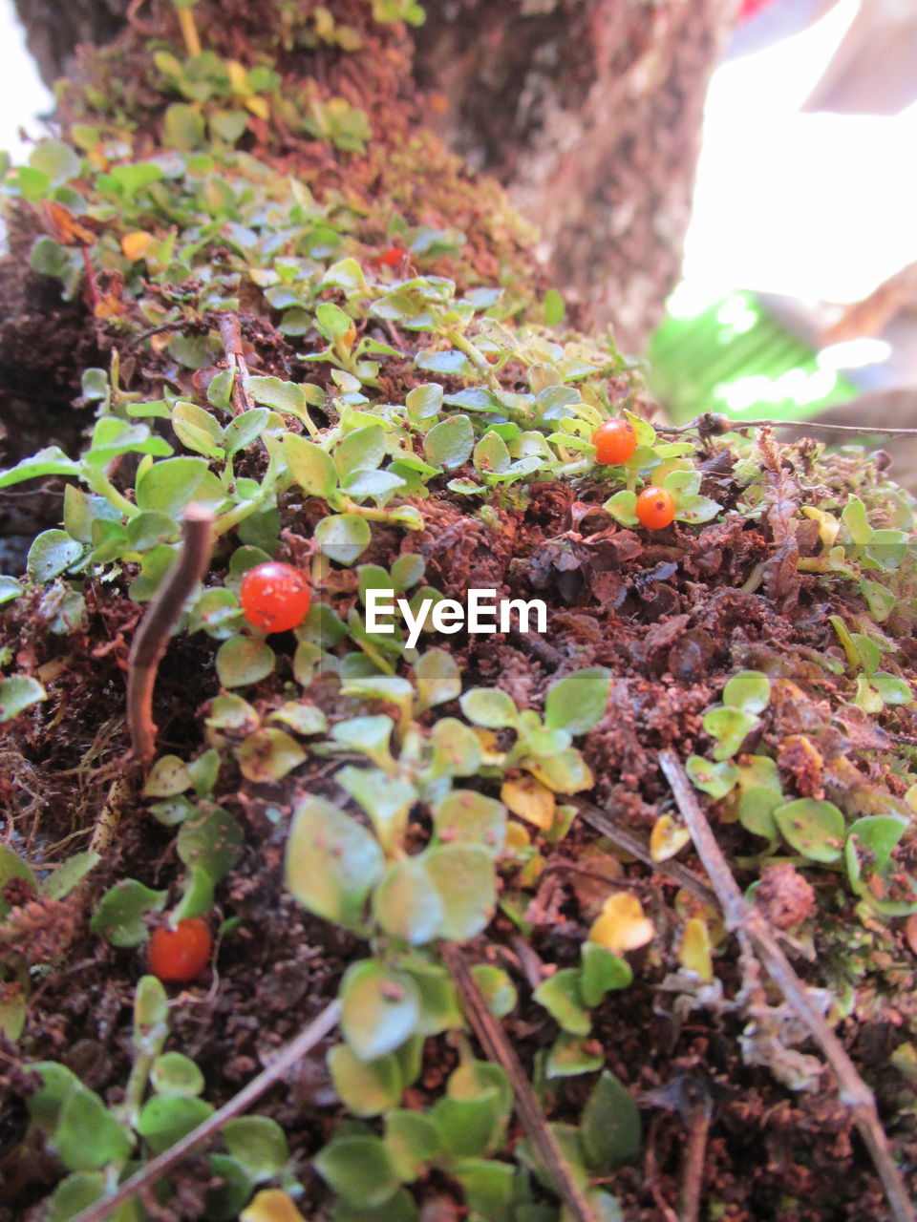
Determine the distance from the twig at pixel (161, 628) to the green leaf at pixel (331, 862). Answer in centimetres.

2

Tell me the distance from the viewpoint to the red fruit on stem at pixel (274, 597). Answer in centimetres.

7

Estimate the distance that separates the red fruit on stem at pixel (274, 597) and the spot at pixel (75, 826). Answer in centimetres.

3

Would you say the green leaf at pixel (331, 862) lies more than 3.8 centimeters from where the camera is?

yes

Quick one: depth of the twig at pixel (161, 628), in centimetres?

6

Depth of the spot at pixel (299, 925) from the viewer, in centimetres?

6

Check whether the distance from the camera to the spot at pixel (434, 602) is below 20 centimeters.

yes

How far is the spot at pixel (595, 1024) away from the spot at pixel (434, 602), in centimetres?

3

